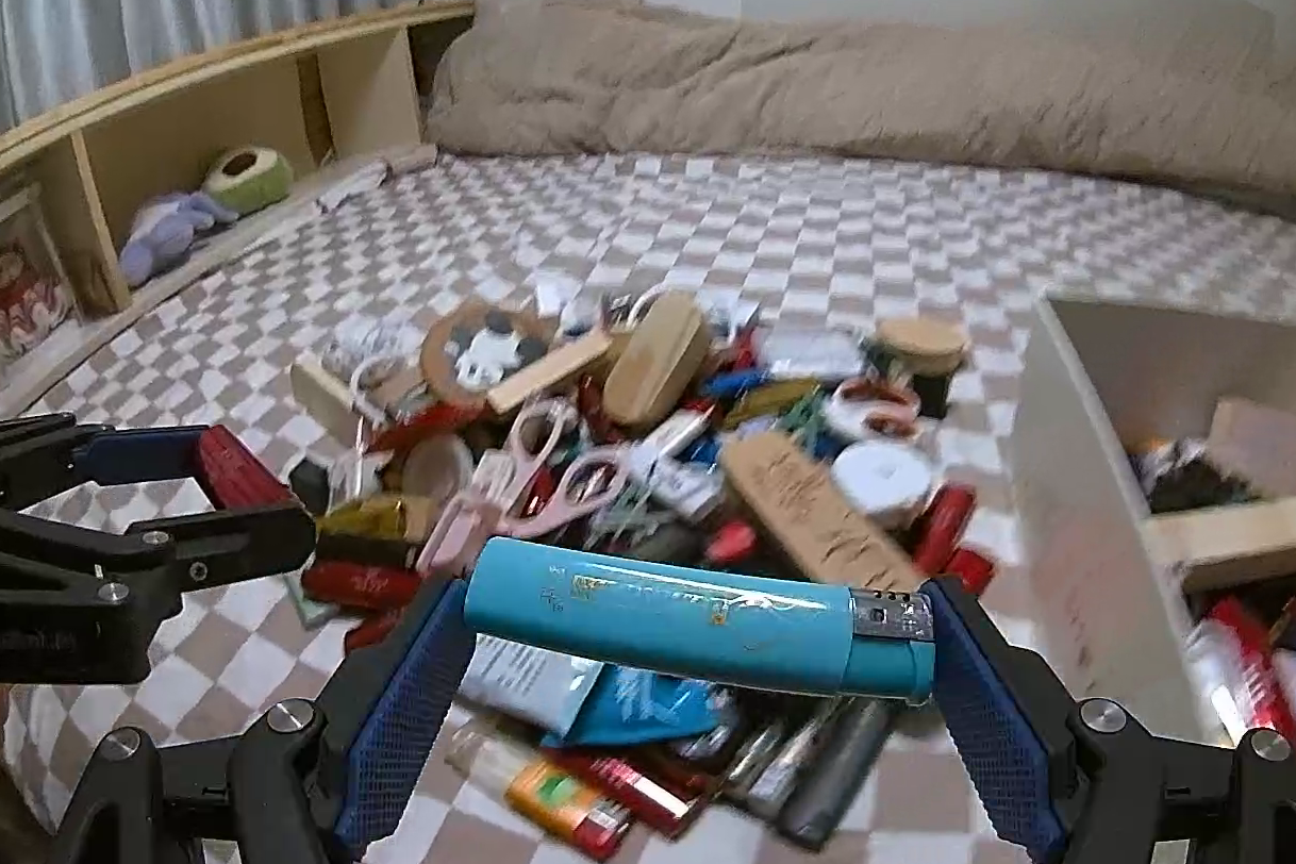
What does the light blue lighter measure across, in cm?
1.7 cm

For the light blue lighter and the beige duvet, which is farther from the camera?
the beige duvet

